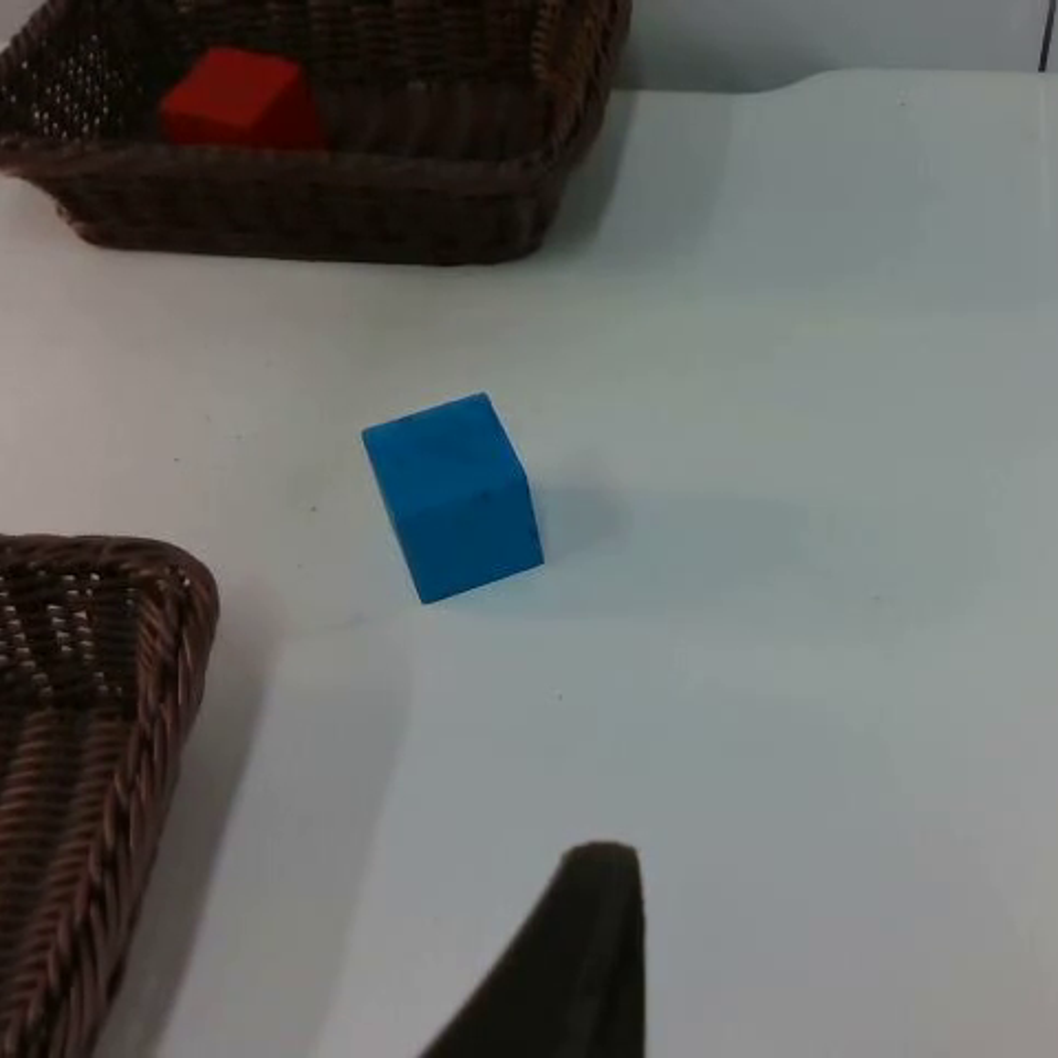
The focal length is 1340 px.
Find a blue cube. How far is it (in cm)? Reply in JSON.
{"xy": [450, 474], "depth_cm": 47.8}
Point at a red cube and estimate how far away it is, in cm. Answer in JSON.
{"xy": [241, 98], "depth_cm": 61.2}
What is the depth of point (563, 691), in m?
0.475
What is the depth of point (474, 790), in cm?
45.0
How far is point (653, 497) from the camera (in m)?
0.535
